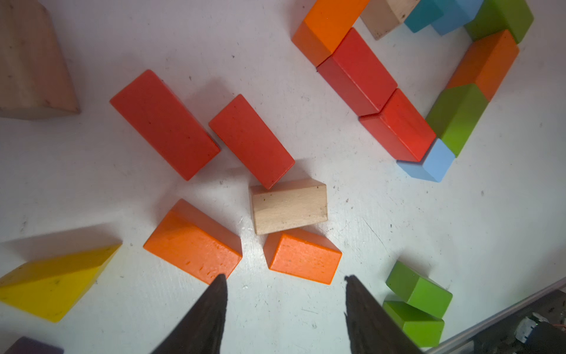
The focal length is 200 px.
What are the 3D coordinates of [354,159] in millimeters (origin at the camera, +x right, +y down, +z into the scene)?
(68, -13, 190)

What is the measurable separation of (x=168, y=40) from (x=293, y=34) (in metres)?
0.092

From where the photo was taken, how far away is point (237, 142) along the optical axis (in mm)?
133

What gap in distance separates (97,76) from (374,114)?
20.3cm

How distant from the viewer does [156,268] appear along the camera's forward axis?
15.6 cm

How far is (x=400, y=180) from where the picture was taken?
209 mm

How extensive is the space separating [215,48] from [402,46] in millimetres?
170

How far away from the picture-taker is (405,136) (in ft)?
0.555

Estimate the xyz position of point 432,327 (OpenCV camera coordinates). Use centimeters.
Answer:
(16.2, 15.6, 21.4)

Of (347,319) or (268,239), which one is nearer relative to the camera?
(347,319)

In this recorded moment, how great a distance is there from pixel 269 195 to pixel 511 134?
0.319m

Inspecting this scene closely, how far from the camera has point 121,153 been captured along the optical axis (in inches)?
5.46

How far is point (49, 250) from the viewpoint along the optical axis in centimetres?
13.6

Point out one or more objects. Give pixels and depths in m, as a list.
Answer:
- pale wood brick [289,206]: 0.148 m
- yellow wedge [51,282]: 0.118 m

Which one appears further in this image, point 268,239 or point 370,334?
point 268,239

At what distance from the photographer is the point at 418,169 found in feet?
0.625

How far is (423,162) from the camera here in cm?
18.1

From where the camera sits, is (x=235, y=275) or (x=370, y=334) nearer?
(x=370, y=334)
